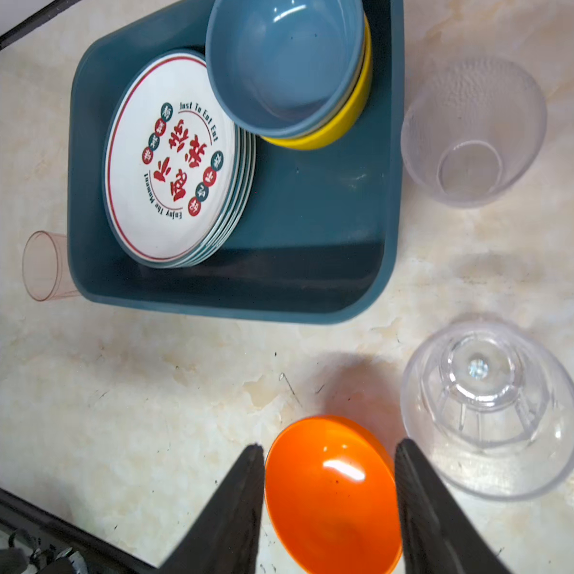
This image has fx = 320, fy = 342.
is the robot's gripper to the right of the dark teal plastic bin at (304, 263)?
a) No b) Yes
b)
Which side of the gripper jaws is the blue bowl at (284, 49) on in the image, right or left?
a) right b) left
b)
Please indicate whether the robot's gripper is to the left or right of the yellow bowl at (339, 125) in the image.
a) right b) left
b)
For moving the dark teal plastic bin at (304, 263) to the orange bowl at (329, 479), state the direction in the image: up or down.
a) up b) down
b)
